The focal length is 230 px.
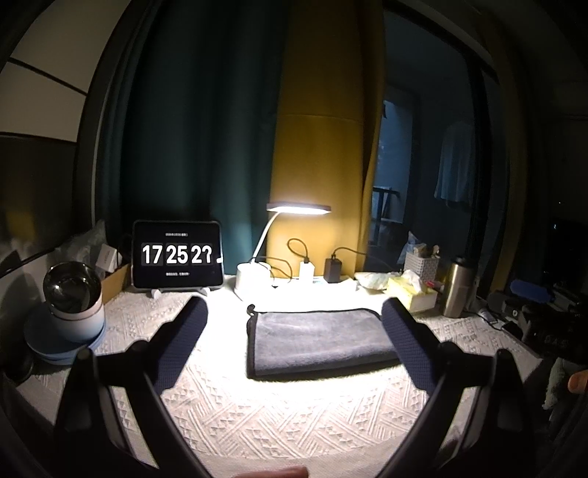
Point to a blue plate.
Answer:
[42, 339]

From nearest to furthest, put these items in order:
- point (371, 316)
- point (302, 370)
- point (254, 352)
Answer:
point (302, 370)
point (254, 352)
point (371, 316)

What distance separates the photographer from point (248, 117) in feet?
1.796

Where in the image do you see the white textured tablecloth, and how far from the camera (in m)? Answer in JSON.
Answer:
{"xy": [257, 412], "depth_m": 0.228}

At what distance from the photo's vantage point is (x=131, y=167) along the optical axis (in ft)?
1.635

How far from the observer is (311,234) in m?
0.648

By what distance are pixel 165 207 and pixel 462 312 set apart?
899mm

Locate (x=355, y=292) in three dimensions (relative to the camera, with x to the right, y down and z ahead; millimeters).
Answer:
(193, 168, 648)

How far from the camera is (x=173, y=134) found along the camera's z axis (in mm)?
510

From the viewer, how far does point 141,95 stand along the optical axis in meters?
0.436

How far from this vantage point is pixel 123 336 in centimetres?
29.8

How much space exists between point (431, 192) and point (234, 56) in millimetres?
2054

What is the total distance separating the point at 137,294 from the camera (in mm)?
449

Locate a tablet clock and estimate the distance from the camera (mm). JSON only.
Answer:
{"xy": [177, 254], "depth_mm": 526}

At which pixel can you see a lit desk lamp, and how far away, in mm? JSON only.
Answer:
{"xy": [297, 208], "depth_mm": 452}

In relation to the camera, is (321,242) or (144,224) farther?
(321,242)

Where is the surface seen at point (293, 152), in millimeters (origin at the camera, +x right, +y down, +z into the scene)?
(5, -227, 575)

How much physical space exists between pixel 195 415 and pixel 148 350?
0.794 ft

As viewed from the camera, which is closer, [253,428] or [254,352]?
[253,428]

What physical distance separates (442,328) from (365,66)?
0.760 metres

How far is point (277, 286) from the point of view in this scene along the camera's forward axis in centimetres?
63.4
